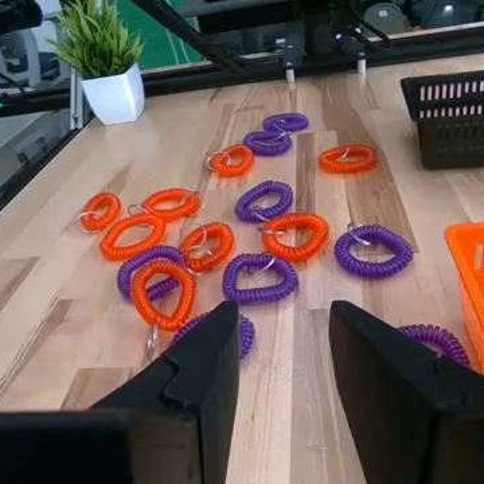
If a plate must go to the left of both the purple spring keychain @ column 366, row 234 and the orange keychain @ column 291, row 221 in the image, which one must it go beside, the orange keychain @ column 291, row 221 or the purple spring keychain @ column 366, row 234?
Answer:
The orange keychain.
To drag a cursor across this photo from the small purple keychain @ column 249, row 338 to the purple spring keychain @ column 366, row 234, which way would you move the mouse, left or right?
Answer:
Right.
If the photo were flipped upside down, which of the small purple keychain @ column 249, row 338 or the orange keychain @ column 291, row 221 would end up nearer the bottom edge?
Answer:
The orange keychain.
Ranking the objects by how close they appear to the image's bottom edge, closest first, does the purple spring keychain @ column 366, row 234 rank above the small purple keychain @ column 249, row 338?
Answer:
No.
